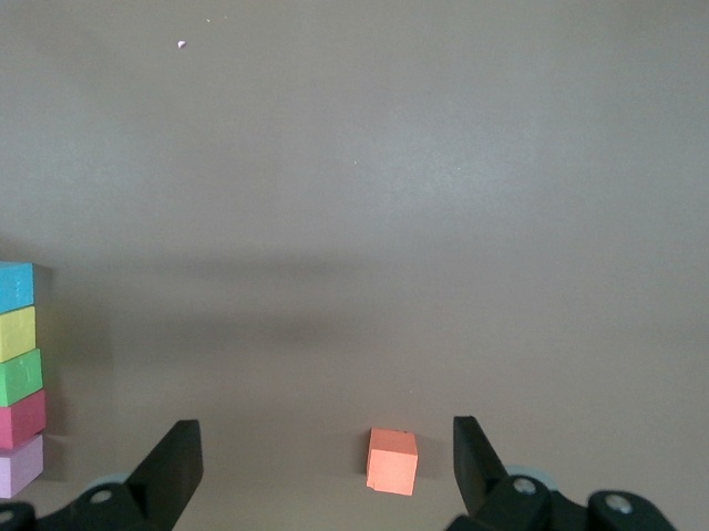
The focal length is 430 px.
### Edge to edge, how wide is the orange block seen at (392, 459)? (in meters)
0.063 meters.

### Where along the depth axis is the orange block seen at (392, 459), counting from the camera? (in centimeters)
56.5 centimeters.

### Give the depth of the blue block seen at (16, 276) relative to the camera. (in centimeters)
56.6 centimeters.

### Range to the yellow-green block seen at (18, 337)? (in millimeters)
574 millimeters.

